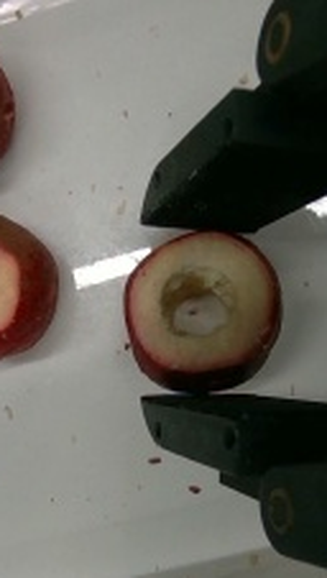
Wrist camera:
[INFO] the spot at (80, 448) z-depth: 11.7 centimeters
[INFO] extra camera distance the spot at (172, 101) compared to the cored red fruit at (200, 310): 3.8 centimeters
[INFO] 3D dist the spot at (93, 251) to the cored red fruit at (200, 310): 4.2 centimeters
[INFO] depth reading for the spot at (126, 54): 12.5 centimeters
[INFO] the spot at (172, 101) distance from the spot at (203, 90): 0.7 centimeters
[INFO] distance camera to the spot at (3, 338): 10.3 centimeters
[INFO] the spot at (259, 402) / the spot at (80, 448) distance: 5.3 centimeters
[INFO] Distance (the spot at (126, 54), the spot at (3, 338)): 6.6 centimeters
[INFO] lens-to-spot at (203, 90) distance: 12.3 centimeters
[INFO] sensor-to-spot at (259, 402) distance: 8.0 centimeters
